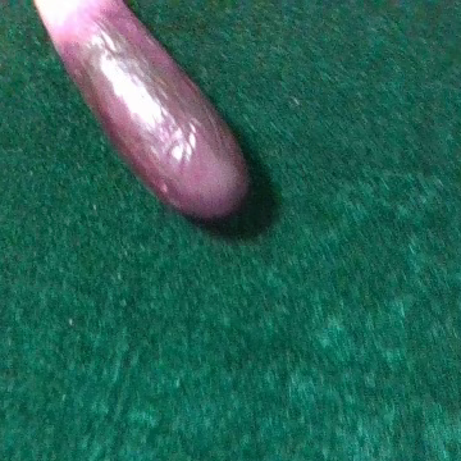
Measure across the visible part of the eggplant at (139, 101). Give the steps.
Actual size ≈ 4.0 cm
Edge pixels: (104, 128), (182, 70)
Size in pixels = √((182 − 104)² + (128 − 70)²) = 97 px
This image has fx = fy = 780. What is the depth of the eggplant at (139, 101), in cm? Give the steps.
Distance from the camera = focal length × actual size ÷ size in pixels = 780 × 4.0 ÷ 97 = 32.2 cm
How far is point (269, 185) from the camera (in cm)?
35.2
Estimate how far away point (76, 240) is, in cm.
34.9
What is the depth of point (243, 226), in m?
0.350
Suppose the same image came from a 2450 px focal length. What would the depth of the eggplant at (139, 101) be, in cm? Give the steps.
Distance from the camera = focal length × actual size ÷ size in pixels = 2450 × 4.0 ÷ 97 = 101.0 cm
